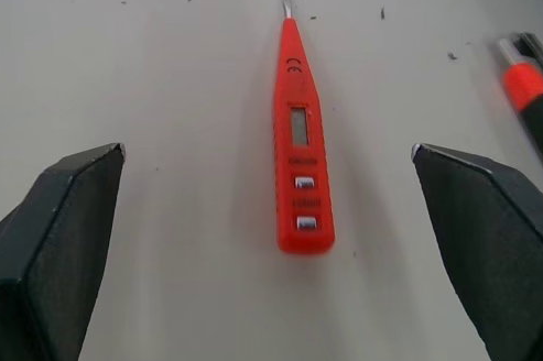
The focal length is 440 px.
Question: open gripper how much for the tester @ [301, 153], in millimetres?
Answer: About 17 mm

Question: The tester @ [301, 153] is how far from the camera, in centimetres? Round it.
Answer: About 14 cm

